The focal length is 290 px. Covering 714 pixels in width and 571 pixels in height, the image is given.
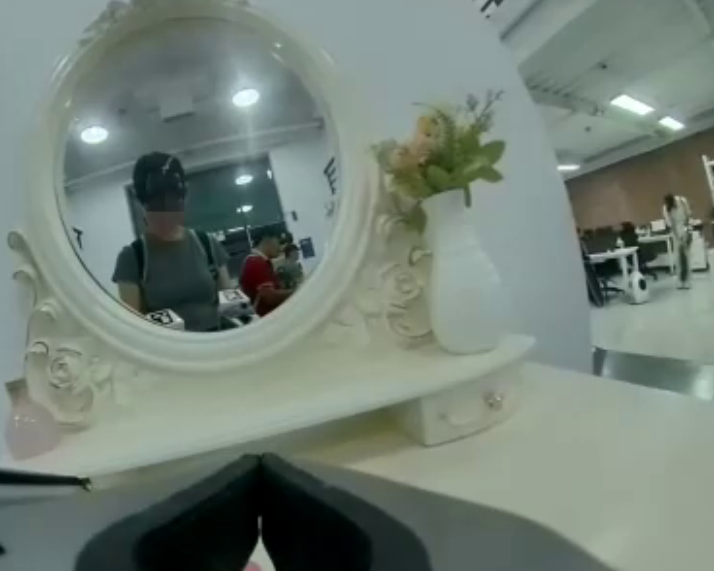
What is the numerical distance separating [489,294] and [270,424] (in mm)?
298

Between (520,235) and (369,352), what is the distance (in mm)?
422

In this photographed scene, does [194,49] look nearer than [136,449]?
No

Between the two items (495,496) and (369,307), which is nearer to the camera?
(495,496)

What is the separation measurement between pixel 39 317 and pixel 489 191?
0.80 m

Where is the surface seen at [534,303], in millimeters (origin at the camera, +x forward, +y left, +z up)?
(620, -379, -33)

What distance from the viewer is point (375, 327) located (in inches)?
16.90

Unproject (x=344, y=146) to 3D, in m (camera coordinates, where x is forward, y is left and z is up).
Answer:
(0.443, 0.011, 0.214)

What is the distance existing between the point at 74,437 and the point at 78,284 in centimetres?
21.8

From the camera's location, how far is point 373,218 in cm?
43.0

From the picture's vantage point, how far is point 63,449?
0.669 feet

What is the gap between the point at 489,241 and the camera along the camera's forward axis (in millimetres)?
574

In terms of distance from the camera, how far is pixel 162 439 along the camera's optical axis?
0.24 metres

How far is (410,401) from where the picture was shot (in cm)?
34.6

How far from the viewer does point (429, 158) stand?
0.36m

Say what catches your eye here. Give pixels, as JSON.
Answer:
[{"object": "mirror", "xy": [206, 193]}]

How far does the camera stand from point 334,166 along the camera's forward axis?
0.45 meters

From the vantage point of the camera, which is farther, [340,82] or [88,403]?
[340,82]
